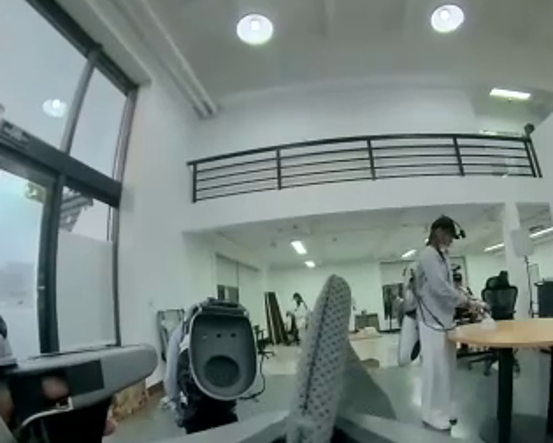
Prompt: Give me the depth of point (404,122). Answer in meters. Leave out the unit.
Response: 3.54

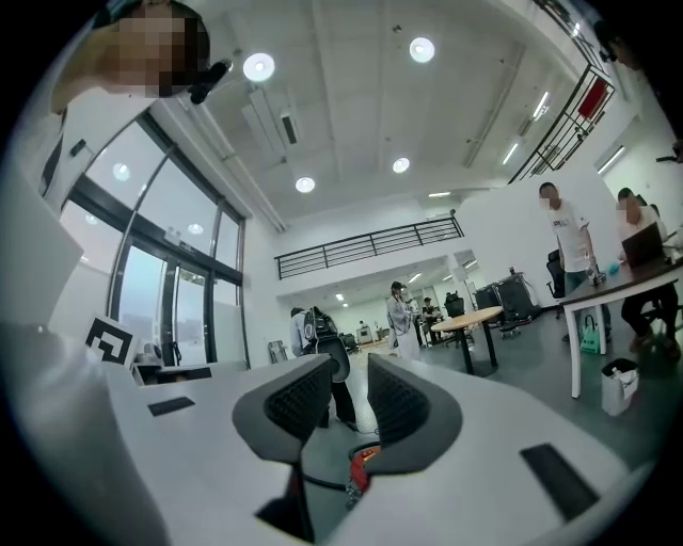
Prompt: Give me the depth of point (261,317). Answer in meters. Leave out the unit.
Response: 3.32

